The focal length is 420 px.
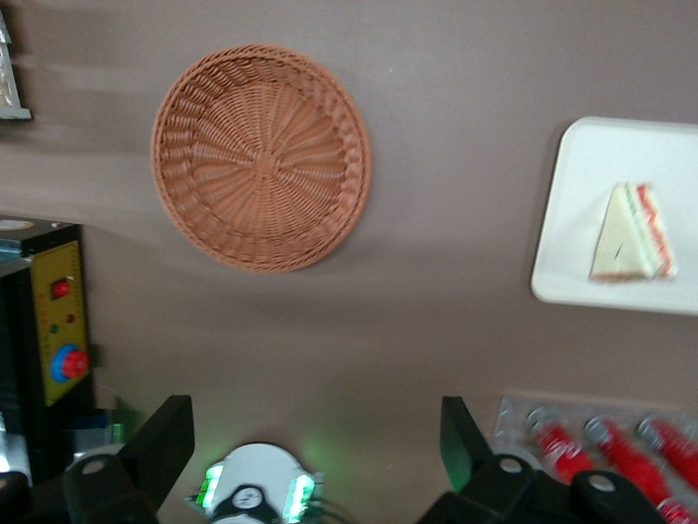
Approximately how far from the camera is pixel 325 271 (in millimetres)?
652

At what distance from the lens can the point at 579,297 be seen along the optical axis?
648 mm

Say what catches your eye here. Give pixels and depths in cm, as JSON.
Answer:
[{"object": "tray", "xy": [577, 197], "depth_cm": 60.6}, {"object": "empty basket", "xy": [262, 159], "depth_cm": 59.5}, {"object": "sandwich", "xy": [633, 231], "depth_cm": 57.6}]

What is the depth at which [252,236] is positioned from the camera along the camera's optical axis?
62.5 centimetres

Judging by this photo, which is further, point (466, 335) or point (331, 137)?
point (466, 335)

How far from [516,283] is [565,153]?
199mm

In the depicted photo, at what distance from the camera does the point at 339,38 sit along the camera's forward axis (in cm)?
55.7

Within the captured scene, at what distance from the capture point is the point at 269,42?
0.561 metres

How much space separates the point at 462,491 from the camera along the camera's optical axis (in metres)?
0.092

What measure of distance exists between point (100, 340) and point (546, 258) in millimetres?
727

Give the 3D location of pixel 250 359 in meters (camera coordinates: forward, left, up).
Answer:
(0.702, 0.169, -0.153)

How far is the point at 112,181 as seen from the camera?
623mm

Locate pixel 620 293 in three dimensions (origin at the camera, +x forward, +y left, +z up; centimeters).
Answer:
(64.5, -41.1, -3.9)

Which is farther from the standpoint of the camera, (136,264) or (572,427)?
(572,427)

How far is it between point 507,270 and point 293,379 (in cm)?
38.8

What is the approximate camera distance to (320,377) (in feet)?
2.321

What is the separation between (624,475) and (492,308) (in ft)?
0.994

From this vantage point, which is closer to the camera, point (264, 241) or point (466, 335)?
point (264, 241)
